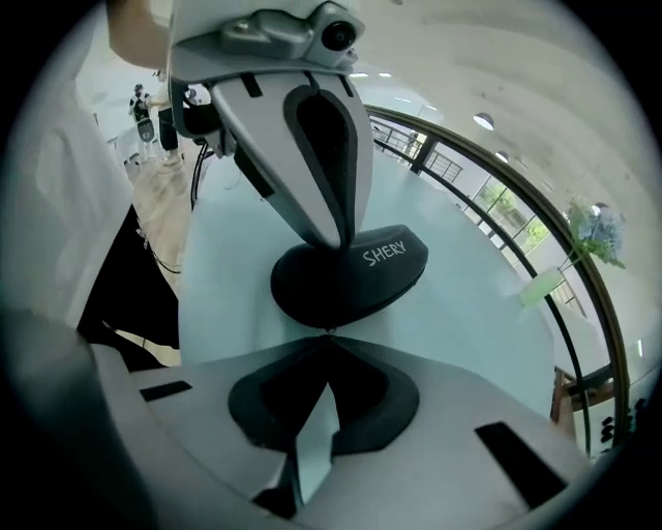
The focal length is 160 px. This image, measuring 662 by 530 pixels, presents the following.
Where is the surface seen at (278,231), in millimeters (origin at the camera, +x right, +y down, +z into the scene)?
(-64, -36, 184)

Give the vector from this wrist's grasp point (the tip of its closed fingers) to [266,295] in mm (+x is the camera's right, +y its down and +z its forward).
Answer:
(-51, -22, 25)

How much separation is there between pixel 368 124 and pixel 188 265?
0.649 ft

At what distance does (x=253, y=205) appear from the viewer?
204 mm

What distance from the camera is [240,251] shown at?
154 millimetres

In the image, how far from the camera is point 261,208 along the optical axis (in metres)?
0.203

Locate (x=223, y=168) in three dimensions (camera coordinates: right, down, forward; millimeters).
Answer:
(-223, -192, 259)

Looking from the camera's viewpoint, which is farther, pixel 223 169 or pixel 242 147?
pixel 223 169

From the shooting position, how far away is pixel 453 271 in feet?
0.730

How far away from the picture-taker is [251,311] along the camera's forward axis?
12.0 cm

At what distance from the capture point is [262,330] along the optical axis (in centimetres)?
11.3

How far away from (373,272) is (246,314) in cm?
10.9

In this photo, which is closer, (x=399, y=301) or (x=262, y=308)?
(x=262, y=308)

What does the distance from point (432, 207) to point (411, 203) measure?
0.316 ft

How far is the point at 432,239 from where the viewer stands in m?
0.267

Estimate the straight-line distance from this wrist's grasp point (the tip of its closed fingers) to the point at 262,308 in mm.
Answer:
56

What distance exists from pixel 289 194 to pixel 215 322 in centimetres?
11.7

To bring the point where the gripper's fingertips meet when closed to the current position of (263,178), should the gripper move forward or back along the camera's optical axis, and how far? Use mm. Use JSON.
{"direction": "back", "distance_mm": 45}

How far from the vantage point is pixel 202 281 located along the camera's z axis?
0.122 m

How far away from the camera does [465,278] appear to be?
0.721ft

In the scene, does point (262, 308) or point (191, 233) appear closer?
point (262, 308)

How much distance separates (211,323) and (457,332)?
0.258 metres

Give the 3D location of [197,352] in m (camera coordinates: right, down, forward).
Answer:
(-0.102, 0.070, 0.087)

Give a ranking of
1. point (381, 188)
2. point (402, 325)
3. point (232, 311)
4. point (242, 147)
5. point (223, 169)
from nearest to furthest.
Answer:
point (242, 147), point (232, 311), point (402, 325), point (223, 169), point (381, 188)

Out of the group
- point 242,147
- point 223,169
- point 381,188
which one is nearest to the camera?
point 242,147

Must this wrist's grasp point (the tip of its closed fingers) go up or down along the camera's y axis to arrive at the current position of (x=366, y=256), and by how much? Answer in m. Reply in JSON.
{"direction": "up", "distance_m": 0.056}

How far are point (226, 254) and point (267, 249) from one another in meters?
0.045
